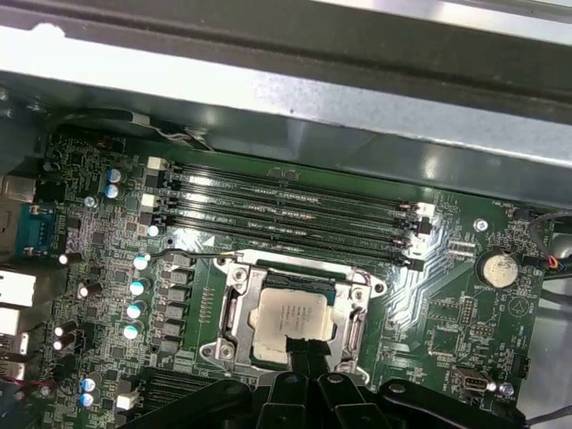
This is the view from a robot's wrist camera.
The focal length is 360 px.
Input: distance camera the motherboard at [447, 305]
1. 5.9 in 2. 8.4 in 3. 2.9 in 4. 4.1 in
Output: 2
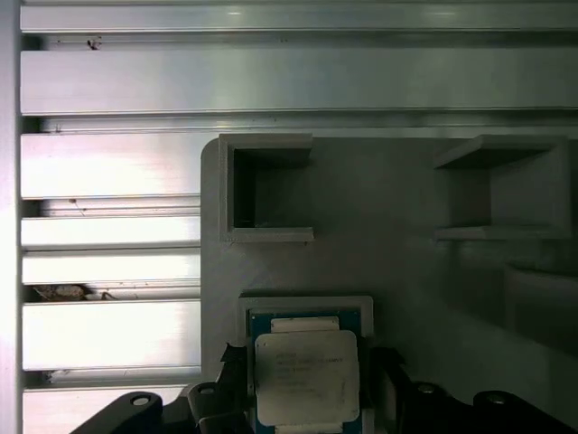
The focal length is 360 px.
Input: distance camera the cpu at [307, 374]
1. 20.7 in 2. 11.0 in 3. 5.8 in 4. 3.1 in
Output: 3
